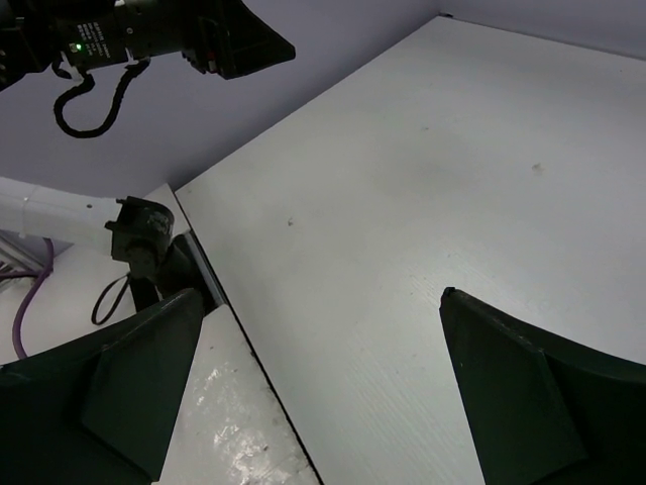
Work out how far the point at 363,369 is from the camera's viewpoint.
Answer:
17.0 inches
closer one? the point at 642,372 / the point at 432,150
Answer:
The point at 642,372
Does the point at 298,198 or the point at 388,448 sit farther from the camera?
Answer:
The point at 298,198
